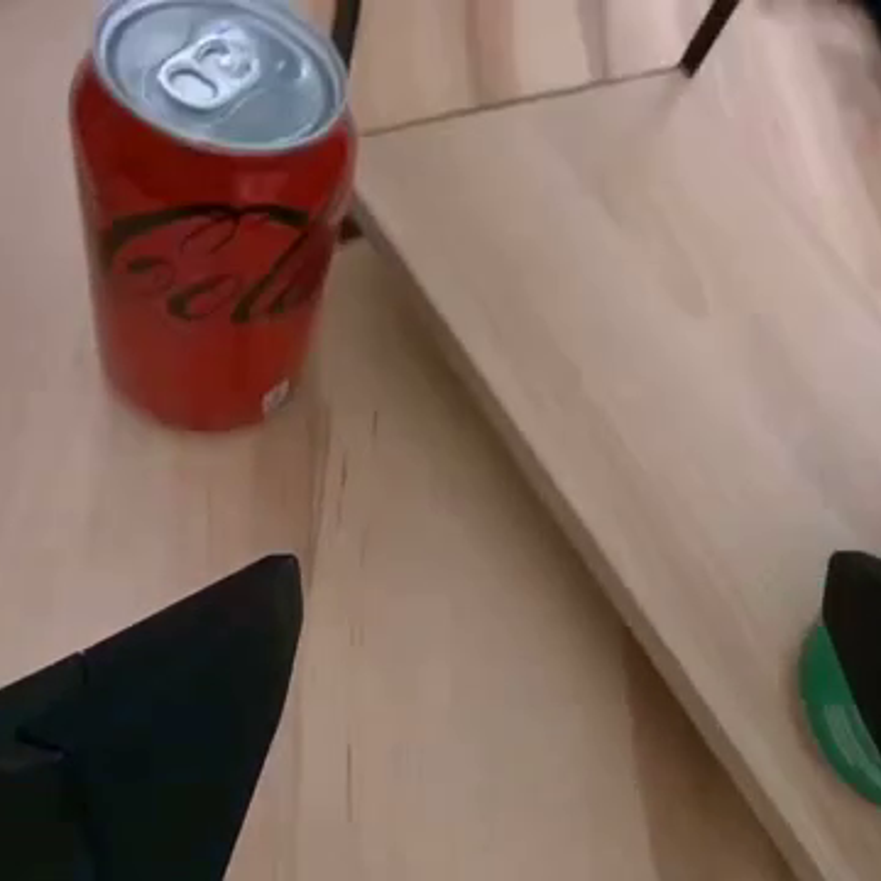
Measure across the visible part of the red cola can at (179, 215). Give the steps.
Physical size ≈ 6.0 cm
Edge pixels: (84, 215), (343, 215)
Apparent size = 343 - 84 = 259 px
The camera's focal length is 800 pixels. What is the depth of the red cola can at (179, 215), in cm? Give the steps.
Distance from the camera = focal length * physical size / apparent size = 800 * 6.0 / 259 = 18.5 cm
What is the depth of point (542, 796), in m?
0.250
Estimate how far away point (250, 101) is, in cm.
17.4
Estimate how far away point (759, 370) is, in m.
0.307
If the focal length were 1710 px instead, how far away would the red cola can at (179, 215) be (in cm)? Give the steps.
Distance from the camera = focal length * physical size / apparent size = 1710 * 6.0 / 259 = 39.6 cm
